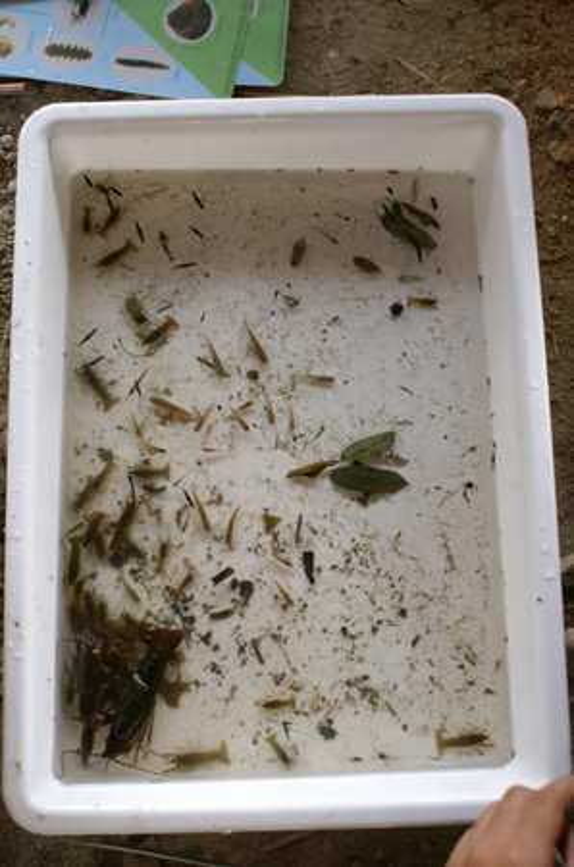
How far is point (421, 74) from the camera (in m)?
0.718
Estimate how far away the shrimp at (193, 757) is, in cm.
59.5
